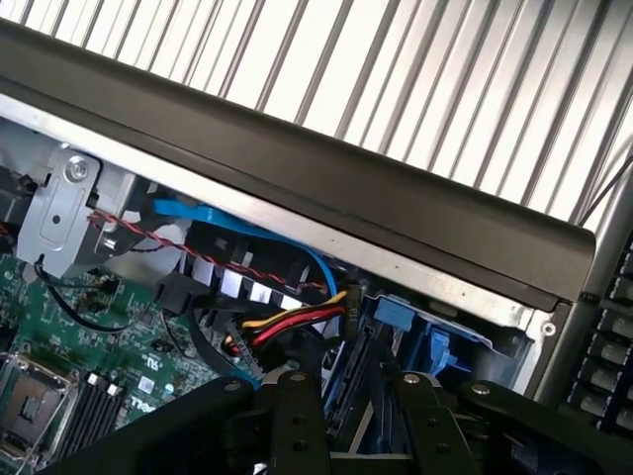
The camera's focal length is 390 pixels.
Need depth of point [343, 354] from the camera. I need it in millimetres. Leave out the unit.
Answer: 183
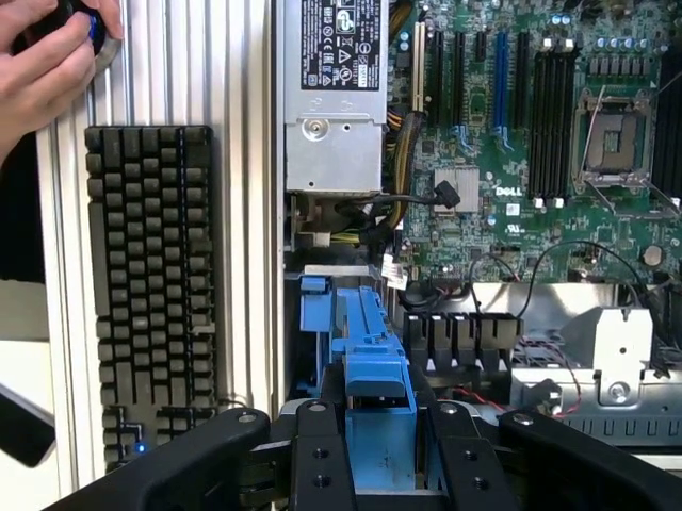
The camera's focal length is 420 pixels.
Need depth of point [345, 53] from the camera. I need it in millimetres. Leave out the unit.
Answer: 267
